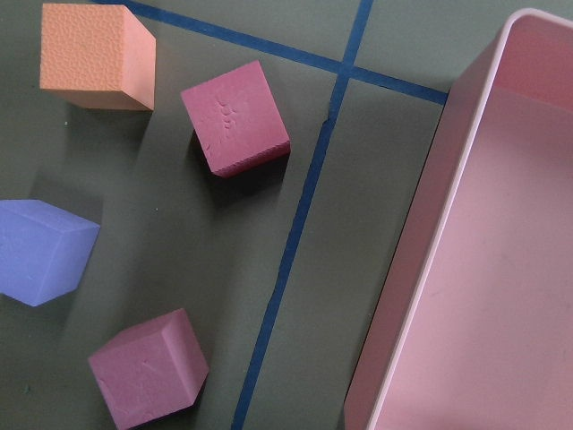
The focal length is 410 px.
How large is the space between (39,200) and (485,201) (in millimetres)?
377

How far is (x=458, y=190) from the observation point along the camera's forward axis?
344 millimetres

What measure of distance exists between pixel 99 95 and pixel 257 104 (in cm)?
11.8

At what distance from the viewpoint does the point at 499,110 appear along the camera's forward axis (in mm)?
341

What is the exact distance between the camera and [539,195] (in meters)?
0.34

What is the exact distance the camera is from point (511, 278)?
1.135 feet

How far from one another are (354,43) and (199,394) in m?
0.33

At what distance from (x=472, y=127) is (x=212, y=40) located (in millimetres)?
220

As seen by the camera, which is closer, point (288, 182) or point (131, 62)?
point (131, 62)

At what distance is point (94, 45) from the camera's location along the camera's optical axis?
0.29 metres

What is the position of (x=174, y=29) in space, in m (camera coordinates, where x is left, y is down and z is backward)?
(0.095, -0.154, -0.346)

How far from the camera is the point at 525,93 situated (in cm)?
33.6

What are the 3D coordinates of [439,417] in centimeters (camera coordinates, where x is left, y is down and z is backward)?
(-12.9, 17.3, -35.2)

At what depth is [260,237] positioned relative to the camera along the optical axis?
1.152 feet

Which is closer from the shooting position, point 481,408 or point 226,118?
point 226,118

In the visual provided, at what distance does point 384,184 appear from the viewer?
13.64 inches

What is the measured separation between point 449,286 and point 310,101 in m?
0.19

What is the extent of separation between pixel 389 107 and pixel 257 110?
12.0 cm

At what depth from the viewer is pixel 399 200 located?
1.138 feet

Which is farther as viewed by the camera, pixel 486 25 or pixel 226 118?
pixel 486 25

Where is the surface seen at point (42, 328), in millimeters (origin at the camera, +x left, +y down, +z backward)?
(214, 100, -360)
